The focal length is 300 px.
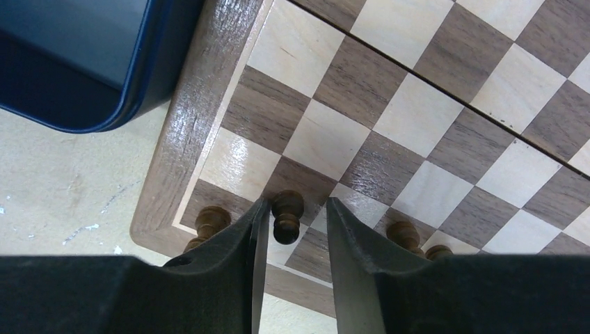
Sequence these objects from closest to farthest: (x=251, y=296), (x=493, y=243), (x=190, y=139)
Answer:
(x=251, y=296)
(x=190, y=139)
(x=493, y=243)

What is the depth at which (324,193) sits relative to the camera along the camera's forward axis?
150mm

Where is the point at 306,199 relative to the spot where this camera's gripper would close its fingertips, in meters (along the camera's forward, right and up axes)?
(0.002, 0.005, 0.001)

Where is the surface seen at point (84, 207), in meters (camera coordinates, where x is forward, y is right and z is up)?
(0.182, -0.131, -0.021)

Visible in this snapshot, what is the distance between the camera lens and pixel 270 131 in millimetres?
136

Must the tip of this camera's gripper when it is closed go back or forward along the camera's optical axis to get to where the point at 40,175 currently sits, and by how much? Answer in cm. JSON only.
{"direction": "forward", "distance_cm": 2.3}

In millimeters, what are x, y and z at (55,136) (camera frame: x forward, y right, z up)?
(163, -134, 20)

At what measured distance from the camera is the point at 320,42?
4.75 inches

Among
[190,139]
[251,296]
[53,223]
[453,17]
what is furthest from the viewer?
[53,223]

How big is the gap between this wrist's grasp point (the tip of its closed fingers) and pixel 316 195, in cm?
1.0

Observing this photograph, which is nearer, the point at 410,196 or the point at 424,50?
the point at 424,50

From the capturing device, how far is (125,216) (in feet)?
0.606

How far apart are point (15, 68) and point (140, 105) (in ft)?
0.207

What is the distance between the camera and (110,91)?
0.143 m

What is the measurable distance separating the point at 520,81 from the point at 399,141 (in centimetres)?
5.5

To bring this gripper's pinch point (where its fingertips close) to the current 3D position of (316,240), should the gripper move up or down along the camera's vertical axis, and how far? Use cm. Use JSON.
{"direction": "down", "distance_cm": 2.2}

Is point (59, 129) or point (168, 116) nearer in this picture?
point (59, 129)

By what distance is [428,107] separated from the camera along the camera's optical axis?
5.19 inches

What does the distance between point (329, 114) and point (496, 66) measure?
0.072 meters

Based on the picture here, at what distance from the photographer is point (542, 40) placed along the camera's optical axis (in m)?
0.121

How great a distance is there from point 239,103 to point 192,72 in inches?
0.89

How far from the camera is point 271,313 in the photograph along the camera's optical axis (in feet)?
0.727

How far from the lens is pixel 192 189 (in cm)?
14.9

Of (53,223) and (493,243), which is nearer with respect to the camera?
(493,243)

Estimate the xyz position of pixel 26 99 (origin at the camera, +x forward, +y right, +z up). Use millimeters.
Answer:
(104, -95, 25)

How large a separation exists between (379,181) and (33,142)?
18.7 cm

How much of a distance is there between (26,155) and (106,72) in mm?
73
